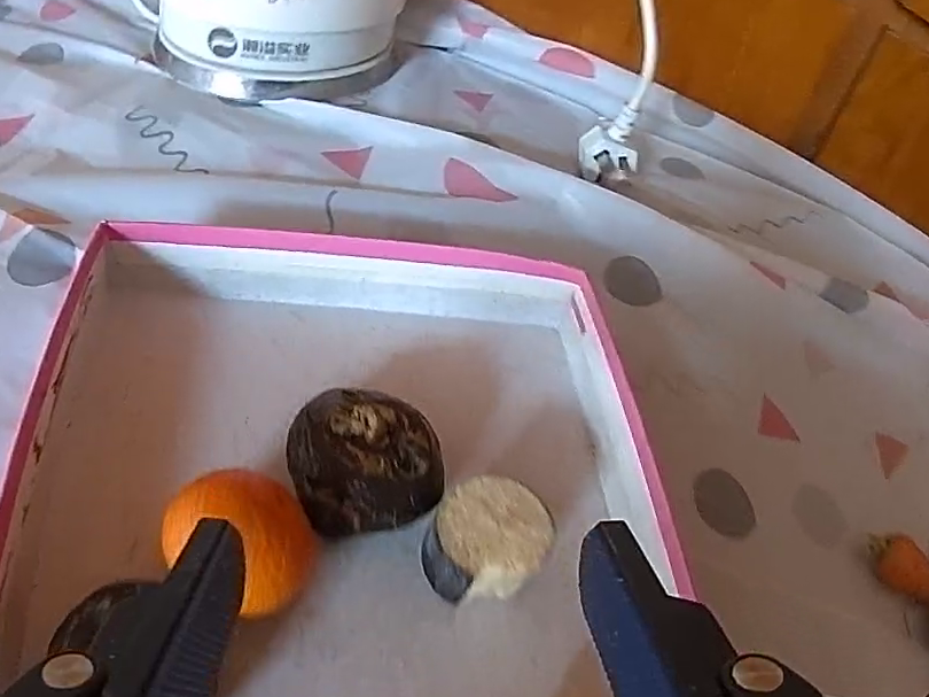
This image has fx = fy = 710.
the dark round fruit at pixel [360, 450] width (real): 4.4 centimeters.
measured distance the dark round fruit at pixel [360, 450] to the small carrot at pixel [903, 564]: 22.6 centimeters.
camera range to the small carrot at pixel [903, 564]: 22.6 centimeters.
